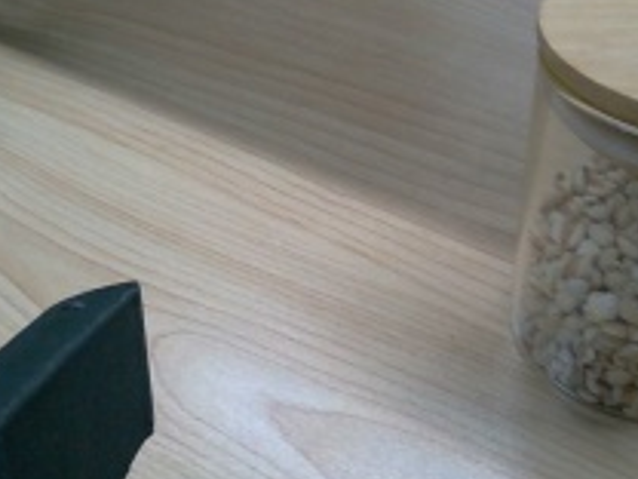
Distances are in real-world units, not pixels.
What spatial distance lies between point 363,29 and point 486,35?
0.181 feet

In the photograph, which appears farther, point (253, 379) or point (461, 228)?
point (461, 228)

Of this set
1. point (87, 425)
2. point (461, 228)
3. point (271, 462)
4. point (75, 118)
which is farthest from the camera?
point (75, 118)

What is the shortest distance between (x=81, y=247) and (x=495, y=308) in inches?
5.21

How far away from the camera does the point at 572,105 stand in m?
0.11

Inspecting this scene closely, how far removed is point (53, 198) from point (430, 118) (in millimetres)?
138

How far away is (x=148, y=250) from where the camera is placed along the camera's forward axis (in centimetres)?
21.5

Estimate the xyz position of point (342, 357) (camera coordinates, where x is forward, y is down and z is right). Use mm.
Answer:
(174, 31, 6)

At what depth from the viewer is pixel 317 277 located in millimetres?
196

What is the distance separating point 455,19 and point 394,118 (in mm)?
81

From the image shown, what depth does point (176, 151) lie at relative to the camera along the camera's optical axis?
0.25 m

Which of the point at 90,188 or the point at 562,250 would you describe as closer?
the point at 562,250

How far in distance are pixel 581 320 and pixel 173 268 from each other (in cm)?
12.2

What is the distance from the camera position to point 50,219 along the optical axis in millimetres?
234

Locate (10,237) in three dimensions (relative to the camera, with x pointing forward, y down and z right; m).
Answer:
(0.229, 0.000, -0.102)

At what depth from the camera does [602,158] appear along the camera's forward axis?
11.2 cm

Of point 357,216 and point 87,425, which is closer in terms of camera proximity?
point 87,425

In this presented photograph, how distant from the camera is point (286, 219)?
0.22 metres

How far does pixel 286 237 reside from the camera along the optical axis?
211 millimetres

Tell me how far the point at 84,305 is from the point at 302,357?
0.09m

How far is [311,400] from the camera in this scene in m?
0.17

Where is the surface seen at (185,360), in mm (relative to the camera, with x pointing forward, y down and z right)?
(180, 33, -35)

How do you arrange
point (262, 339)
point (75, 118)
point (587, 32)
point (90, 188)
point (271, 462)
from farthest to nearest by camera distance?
1. point (75, 118)
2. point (90, 188)
3. point (262, 339)
4. point (271, 462)
5. point (587, 32)
